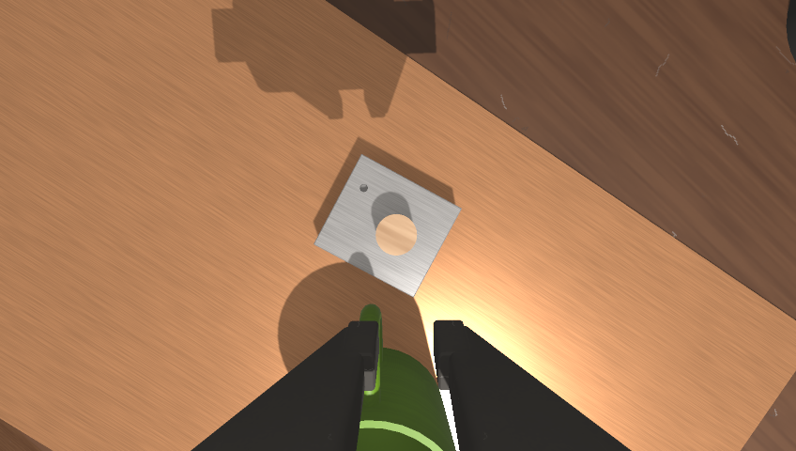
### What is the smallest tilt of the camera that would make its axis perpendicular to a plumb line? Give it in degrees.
About 88 degrees

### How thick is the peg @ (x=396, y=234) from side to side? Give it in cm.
About 2.1 cm

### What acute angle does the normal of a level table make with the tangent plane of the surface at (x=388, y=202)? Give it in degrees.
About 90 degrees

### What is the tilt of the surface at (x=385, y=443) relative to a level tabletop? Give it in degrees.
About 0 degrees

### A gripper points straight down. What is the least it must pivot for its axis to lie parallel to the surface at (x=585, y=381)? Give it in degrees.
About 90 degrees

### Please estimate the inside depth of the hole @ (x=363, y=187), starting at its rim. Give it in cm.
About 0.4 cm

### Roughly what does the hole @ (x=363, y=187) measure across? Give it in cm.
About 0.4 cm

